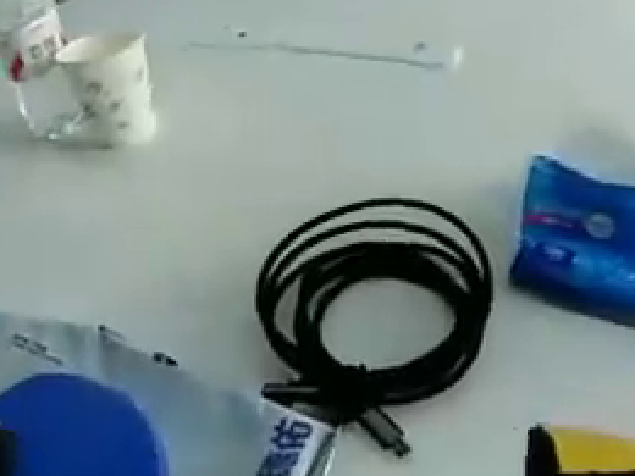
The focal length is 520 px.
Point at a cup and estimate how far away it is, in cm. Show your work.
Location: (111, 89)
Edges: (77, 95), (150, 83)
Apparent size = √((150 - 77)² + (95 - 83)²) = 74 px
Real size ≈ 5.8 cm
Depth = focal length · real size / apparent size = 520 · 5.8 / 74 = 40.8 cm
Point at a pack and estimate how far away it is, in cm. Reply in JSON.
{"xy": [631, 245], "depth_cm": 22.4}
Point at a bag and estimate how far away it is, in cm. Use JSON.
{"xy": [106, 467], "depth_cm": 19.2}
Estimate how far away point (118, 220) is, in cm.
34.2
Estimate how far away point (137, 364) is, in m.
0.228
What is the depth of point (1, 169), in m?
0.422
